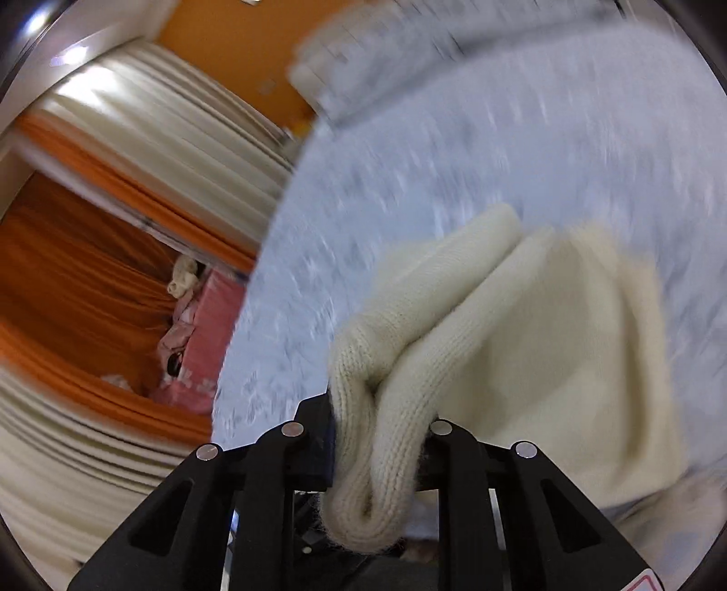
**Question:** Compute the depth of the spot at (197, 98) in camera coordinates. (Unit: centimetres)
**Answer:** roughly 136.9 cm

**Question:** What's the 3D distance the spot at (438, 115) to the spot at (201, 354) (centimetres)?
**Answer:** roughly 152.3 cm

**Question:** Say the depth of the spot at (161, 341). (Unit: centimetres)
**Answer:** roughly 149.7 cm

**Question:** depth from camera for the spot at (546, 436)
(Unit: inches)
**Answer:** roughly 7.0 in

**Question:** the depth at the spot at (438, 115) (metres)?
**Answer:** roughly 0.564 m

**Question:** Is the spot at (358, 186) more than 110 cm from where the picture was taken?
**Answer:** no

